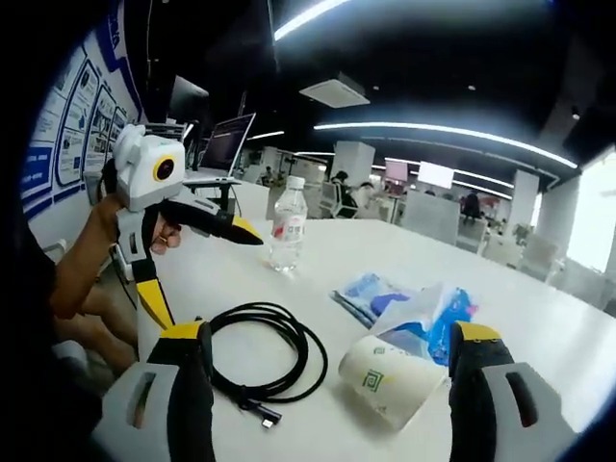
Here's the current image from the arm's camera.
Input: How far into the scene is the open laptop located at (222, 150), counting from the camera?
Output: 66.1 centimeters
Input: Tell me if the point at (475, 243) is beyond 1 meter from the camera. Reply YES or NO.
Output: YES
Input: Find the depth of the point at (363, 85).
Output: 281.8 centimeters
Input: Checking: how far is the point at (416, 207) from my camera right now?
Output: 152.4 centimeters
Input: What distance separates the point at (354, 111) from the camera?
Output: 384.3 centimeters
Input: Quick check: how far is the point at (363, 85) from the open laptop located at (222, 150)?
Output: 328.7 centimeters
